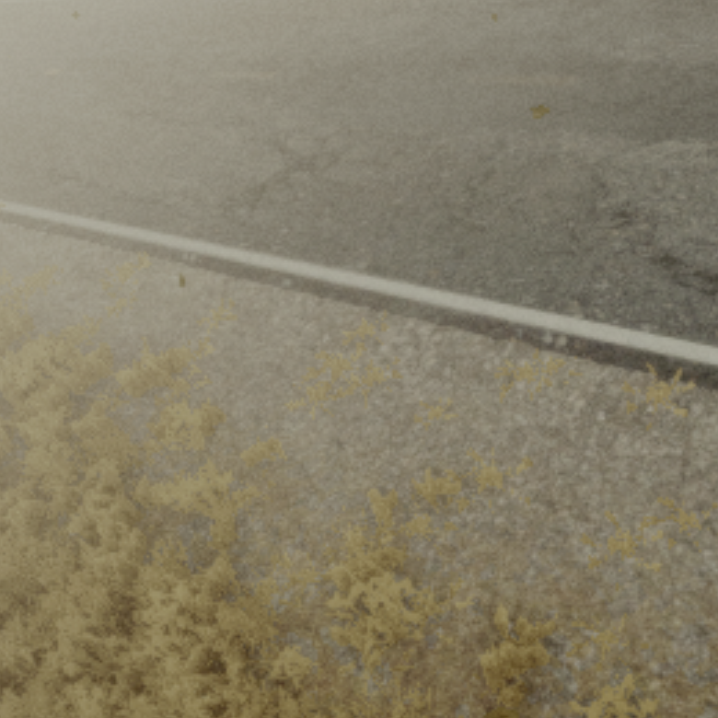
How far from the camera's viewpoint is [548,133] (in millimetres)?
9873

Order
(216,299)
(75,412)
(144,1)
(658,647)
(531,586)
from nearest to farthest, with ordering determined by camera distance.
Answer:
1. (658,647)
2. (531,586)
3. (75,412)
4. (216,299)
5. (144,1)

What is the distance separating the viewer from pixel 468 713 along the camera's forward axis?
229 inches

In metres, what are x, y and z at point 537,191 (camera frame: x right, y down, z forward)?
(1.81, -1.72, 9.22)

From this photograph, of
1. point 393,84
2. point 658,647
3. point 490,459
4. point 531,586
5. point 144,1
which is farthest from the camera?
point 144,1

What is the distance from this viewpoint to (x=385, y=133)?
11077 mm

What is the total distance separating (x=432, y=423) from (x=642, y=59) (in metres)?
5.46

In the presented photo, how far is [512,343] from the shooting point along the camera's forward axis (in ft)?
26.3

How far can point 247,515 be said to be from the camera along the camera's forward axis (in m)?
7.63

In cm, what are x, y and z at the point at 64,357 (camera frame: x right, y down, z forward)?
(-340, -2, 998)

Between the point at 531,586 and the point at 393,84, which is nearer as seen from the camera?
the point at 531,586

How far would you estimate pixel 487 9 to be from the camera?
41.8ft

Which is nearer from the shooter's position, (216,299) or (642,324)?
(642,324)

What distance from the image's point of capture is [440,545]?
679 centimetres

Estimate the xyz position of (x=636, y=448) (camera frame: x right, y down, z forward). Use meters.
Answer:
(2.10, 0.69, 6.87)

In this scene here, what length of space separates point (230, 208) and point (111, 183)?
2.70 meters

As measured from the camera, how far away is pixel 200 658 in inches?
261

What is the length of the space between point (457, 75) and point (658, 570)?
7505 mm

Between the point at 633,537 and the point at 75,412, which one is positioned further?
the point at 75,412

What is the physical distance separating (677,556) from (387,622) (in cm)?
203

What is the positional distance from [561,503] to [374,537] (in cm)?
147

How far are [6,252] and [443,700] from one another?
32.1ft

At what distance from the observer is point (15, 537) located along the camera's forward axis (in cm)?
840
